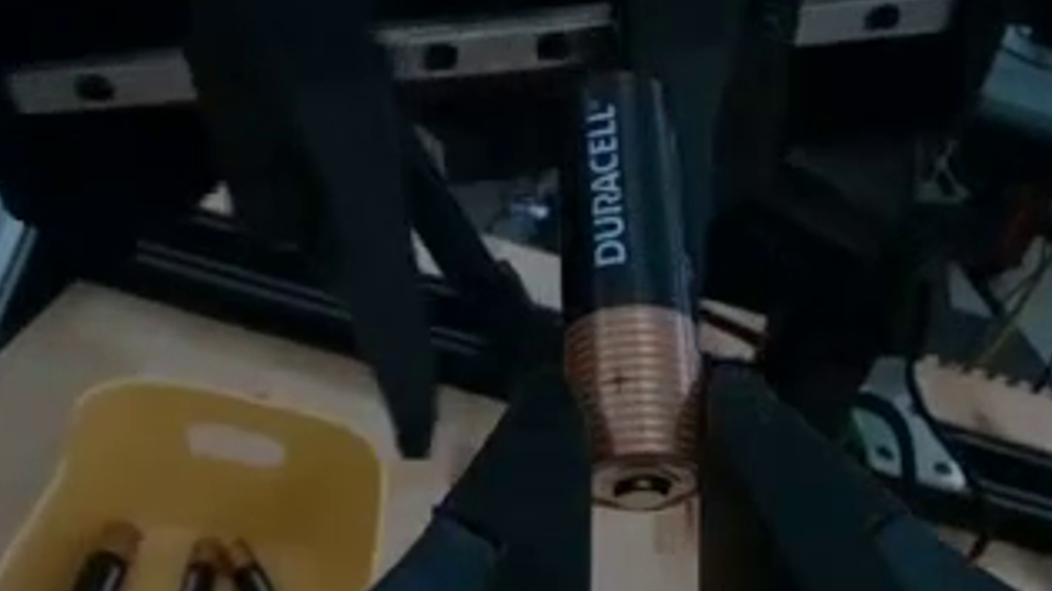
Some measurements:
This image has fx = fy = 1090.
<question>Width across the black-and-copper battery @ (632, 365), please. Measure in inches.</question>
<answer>0.5</answer>
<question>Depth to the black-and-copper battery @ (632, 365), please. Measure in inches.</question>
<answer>4.1</answer>
